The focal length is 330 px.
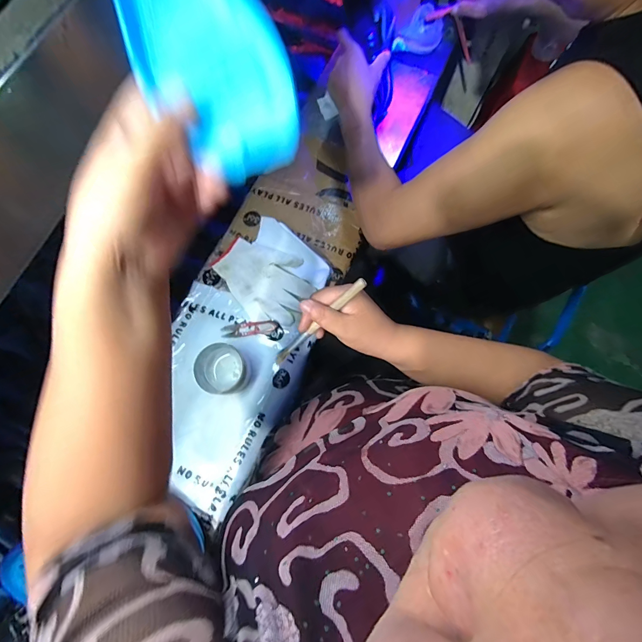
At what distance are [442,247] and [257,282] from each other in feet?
1.294

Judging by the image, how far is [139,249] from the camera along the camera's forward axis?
0.218 metres

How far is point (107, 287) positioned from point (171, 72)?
147mm

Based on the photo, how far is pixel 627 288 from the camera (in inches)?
63.34

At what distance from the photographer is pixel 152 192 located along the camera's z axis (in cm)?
21.5

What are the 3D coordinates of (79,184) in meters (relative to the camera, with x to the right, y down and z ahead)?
(-0.151, -0.085, 0.209)

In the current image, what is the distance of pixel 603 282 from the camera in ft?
5.286

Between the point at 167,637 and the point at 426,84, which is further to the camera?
the point at 426,84

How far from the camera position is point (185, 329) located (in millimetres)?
609

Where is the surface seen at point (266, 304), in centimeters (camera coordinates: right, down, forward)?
(-10.0, -3.0, 61.6)

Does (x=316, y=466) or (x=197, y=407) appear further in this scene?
(x=197, y=407)

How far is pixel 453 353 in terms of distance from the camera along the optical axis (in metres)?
0.389

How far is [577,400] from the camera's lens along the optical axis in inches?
11.44

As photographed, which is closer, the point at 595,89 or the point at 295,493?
the point at 295,493

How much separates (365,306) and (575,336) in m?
1.370

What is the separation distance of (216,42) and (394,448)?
0.316 m

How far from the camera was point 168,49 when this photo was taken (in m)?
0.217

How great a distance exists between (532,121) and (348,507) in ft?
1.342

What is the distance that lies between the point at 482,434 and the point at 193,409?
481mm

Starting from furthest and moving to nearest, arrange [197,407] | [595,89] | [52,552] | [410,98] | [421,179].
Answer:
[410,98]
[197,407]
[421,179]
[595,89]
[52,552]

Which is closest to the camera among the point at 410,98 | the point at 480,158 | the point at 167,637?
the point at 167,637

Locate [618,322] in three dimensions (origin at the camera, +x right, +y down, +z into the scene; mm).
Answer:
(1523, 7, 1714)

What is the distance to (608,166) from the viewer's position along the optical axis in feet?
1.146
